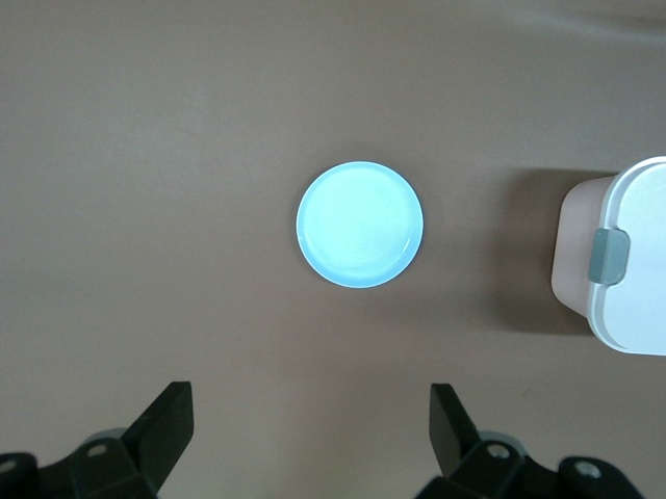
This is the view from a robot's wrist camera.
farther from viewpoint the spot at column 427, row 408 vs the spot at column 162, row 423: the spot at column 427, row 408
estimated depth of the spot at column 498, row 234: 0.621 m
the spot at column 511, row 388 depth (from camera): 0.660 m
